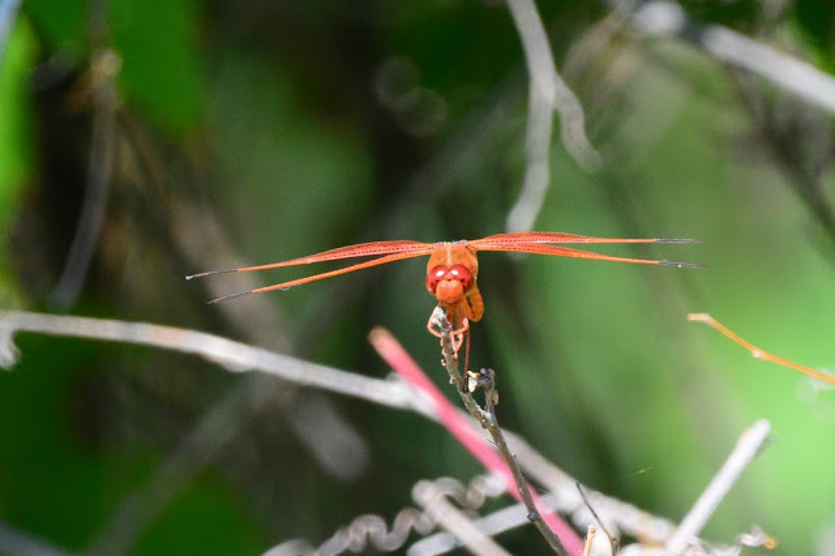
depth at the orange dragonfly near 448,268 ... 0.247 meters.
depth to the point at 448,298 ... 0.246 meters.
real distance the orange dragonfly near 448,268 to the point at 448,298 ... 0.005 meters.
